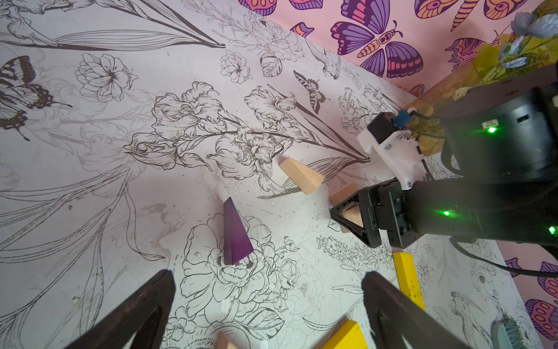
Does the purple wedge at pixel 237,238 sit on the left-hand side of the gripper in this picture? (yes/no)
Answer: yes
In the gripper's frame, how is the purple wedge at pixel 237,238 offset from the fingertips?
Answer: left by 3.3 centimetres, down by 5.9 centimetres, forward by 8.7 centimetres
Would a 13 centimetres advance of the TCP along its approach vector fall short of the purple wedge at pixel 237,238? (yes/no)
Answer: no
